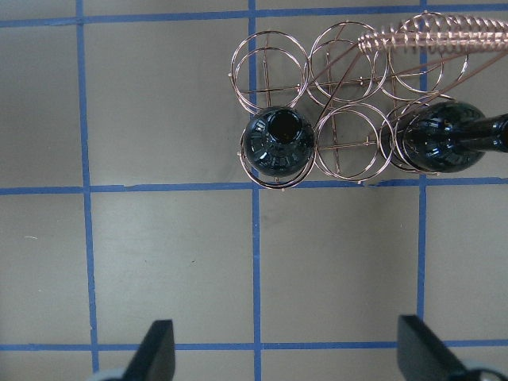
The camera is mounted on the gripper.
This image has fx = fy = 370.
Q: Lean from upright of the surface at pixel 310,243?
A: around 90°
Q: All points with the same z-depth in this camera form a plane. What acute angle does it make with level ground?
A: around 5°
